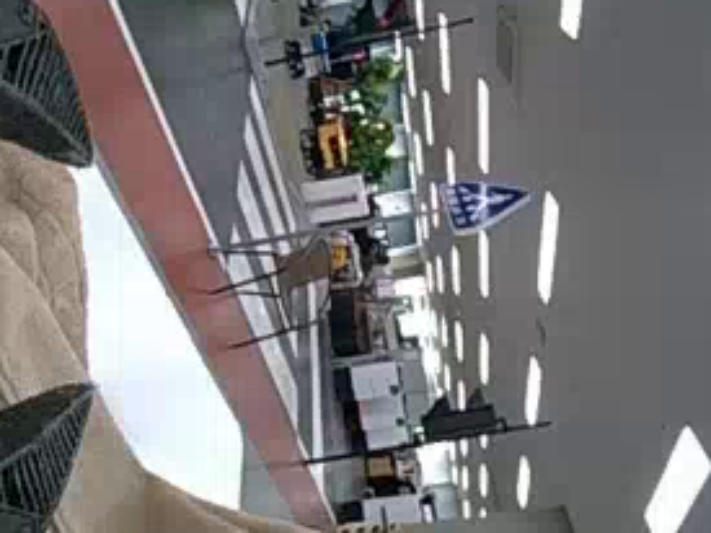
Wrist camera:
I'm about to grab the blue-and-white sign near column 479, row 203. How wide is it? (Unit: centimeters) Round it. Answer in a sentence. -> The estimated width of the blue-and-white sign near column 479, row 203 is 42 centimeters.
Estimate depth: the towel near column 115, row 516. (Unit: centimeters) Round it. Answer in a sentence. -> The towel near column 115, row 516 lies at roughly 45 centimeters from the camera.
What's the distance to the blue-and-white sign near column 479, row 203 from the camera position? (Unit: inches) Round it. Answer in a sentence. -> The range from the camera to the blue-and-white sign near column 479, row 203 is 132 inches.
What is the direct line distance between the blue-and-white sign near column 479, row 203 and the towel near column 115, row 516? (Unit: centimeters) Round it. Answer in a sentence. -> The 3D distance between the blue-and-white sign near column 479, row 203 and the towel near column 115, row 516 comes to 322 centimeters.
